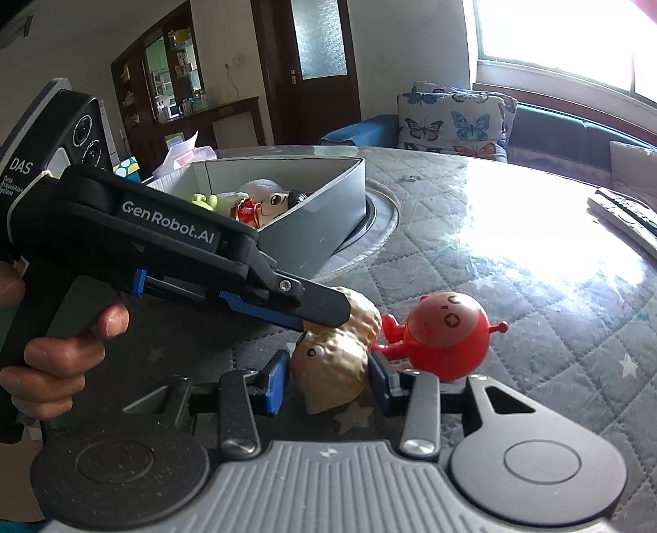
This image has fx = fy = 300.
(1) depth of the spot at pixel (74, 312)
Solution: 105 millimetres.
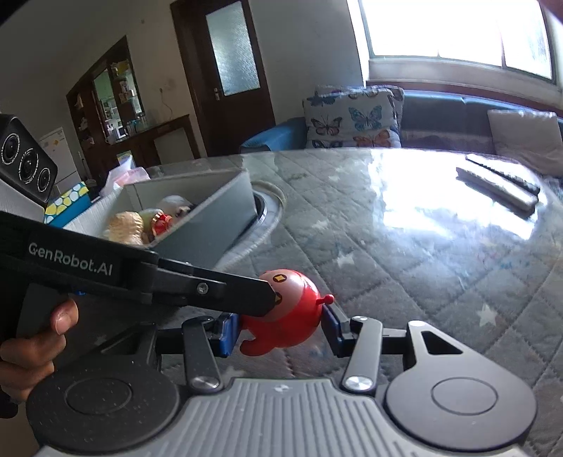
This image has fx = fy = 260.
(2) depth of the spot at pixel (268, 217)
Solution: 354 millimetres.
